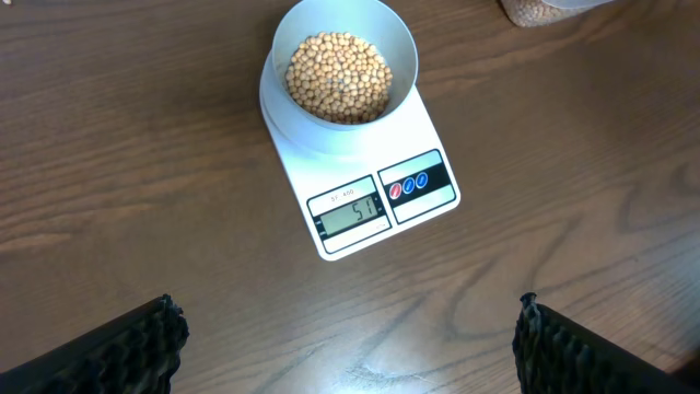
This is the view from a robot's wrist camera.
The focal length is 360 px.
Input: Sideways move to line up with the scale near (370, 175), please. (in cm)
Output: right by 1.6 cm
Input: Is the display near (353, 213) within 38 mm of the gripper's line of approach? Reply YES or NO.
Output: NO
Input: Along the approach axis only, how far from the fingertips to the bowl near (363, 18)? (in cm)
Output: approx. 28.1 cm
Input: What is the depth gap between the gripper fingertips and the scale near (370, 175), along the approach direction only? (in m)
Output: approx. 0.243 m
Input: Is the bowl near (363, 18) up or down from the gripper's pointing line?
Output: up
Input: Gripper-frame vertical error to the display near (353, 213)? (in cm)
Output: down by 9.0 cm
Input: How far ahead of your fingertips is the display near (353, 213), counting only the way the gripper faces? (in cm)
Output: approx. 22.4 cm
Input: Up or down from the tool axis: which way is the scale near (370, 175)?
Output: down
